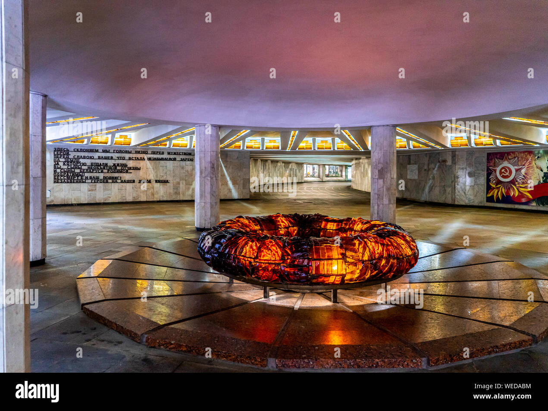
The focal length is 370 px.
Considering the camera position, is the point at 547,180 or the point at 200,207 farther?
the point at 547,180

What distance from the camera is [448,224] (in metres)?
16.0

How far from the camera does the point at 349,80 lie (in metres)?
8.85

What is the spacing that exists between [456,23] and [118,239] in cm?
1047

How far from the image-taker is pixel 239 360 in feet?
13.0

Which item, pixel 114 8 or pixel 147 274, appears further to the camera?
pixel 147 274

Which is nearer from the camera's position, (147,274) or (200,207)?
(147,274)

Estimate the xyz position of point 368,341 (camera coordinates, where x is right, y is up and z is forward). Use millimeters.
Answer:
(1094, -1575, 4283)

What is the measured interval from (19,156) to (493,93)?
10.3 m

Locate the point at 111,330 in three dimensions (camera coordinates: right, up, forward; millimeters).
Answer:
(-2103, -1617, 4754)

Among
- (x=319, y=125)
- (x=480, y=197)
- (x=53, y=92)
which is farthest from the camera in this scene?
(x=480, y=197)

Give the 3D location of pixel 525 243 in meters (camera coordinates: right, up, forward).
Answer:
(7.65, -1.17, 11.24)

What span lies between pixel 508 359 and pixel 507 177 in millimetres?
21818

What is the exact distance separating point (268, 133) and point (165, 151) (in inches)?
299

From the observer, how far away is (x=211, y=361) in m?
4.02

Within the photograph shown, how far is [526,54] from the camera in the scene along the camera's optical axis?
22.7 ft

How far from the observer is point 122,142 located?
2378 cm

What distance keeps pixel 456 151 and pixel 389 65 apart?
1962cm

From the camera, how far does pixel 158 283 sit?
21.3ft

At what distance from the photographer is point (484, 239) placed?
12137mm

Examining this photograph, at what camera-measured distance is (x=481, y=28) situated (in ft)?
19.6

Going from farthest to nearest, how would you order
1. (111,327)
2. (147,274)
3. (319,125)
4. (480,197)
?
(480,197), (319,125), (147,274), (111,327)

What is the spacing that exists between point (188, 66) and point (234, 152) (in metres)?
20.6
